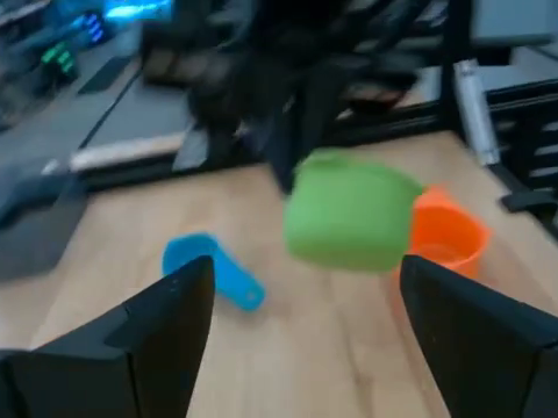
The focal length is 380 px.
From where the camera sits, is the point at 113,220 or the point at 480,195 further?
the point at 113,220

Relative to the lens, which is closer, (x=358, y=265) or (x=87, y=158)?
(x=358, y=265)

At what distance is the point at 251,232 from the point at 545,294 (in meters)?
0.315

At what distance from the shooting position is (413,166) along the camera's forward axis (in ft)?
1.754

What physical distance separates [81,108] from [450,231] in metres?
3.956

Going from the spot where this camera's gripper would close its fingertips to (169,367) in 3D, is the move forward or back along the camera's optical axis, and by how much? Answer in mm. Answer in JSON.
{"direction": "back", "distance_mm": 38}

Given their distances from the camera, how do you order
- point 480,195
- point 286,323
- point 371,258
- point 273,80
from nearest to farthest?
point 371,258 → point 273,80 → point 286,323 → point 480,195

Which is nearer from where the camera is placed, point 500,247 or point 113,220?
point 500,247

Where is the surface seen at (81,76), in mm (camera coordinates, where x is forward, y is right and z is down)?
(4495, -2371, -1600)

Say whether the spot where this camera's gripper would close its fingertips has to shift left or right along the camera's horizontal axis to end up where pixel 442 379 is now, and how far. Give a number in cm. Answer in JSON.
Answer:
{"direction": "right", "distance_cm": 2.9}

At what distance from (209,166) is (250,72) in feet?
1.340

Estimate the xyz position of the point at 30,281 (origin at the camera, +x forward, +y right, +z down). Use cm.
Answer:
(48.1, -32.2, 9.4)

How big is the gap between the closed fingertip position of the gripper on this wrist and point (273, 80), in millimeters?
142

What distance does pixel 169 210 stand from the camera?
21.78 inches

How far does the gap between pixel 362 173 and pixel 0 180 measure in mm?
638

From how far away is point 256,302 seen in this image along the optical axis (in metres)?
0.368

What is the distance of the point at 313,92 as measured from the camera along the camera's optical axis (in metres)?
0.222

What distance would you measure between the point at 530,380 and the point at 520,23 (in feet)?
2.799

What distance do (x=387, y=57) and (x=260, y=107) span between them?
0.308ft

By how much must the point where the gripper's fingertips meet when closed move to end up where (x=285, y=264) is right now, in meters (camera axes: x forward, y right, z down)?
(0.317, -0.002, 0.042)

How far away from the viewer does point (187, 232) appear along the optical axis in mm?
505

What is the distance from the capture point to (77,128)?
125.77 inches

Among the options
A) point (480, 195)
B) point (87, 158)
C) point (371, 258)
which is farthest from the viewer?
point (87, 158)

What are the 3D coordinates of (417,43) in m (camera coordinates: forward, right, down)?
(0.742, 0.273, -0.326)

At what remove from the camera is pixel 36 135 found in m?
3.242

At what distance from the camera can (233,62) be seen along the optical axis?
0.220 m

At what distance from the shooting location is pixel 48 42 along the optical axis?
429.7 cm
